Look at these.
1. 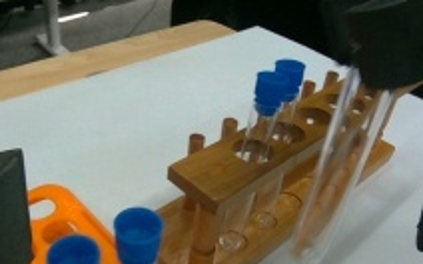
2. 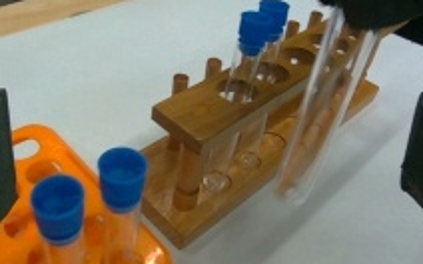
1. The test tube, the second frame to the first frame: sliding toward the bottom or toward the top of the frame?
Toward the bottom
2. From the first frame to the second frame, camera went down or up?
Down
